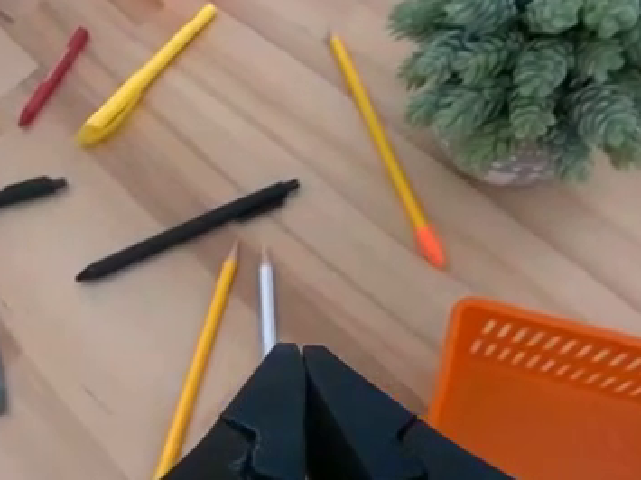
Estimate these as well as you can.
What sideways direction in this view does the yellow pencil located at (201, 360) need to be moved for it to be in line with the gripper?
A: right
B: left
A
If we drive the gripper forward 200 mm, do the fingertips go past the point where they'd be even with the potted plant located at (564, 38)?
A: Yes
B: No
A
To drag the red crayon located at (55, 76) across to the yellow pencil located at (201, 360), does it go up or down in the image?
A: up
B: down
B
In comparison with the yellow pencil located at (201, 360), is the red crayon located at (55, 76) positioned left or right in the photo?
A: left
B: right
A
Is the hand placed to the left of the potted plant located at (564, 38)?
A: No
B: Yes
B
